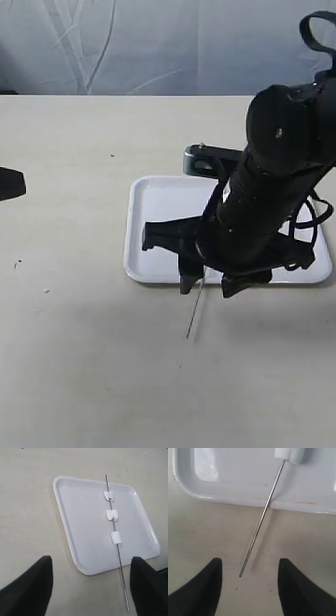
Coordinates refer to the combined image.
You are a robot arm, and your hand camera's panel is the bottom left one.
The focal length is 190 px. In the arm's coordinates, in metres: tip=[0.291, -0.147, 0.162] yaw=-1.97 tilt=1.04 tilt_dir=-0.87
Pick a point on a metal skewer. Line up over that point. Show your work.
Metal skewer: at (122, 578)
Going straight down, the gripper lands at: (7, 598)
Error right in the image ≈ 0.200 m
Error up in the image ≈ 0.048 m
Image right, in the arm's axes = (cos(yaw), sin(yaw)) = (cos(-1.97), sin(-1.97)) = (-0.389, -0.921)
Image up, in the arm's axes = (-sin(yaw), cos(yaw)) = (0.921, -0.389)
Move = error right × image right + error up × image up = 0.200 × (-0.389, -0.921) + 0.048 × (0.921, -0.389) = (-0.034, -0.203) m
Target = tip + move = (0.291, -0.147) + (-0.034, -0.203) = (0.257, -0.350) m
Length of the move = √((-0.034)² + (-0.203)²) = 0.206 m
Lined up to begin with (within 0.02 m)? 0.206 ≥ 0.02, so no
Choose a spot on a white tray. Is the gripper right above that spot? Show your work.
White tray: at (83, 523)
Going straight down, the gripper lands at: (7, 598)
Error right in the image ≈ 0.112 m
Error up in the image ≈ 0.138 m
Image right, in the arm's axes = (cos(yaw), sin(yaw)) = (cos(-1.97), sin(-1.97)) = (-0.389, -0.921)
Image up, in the arm's axes = (-sin(yaw), cos(yaw)) = (0.921, -0.389)
Move = error right × image right + error up × image up = 0.112 × (-0.389, -0.921) + 0.138 × (0.921, -0.389) = (0.084, -0.157) m
Target = tip + move = (0.291, -0.147) + (0.084, -0.157) = (0.375, -0.304) m
Length of the move = √(0.084² + (-0.157)²) = 0.178 m
Lined up (within 0.02 m)? 0.178 ≥ 0.02, so no
